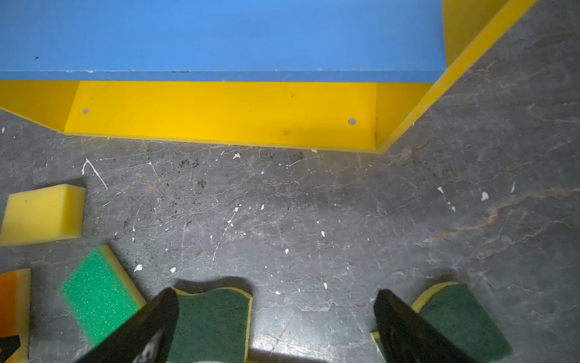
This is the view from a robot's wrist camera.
Would the yellow sponge @ (43, 216) survive a crop that discards the left half of the image?
A: yes B: no
=> B
In normalised coordinates running from -1 at the left edge to +1 at the right edge, is the bright green rectangular sponge @ (101, 295)'s horizontal coordinate positive or negative?
A: positive B: negative
=> B
Is a leftward sweep from the image centre the one that risks meeting the bright green rectangular sponge @ (101, 295)?
A: yes B: no
=> A
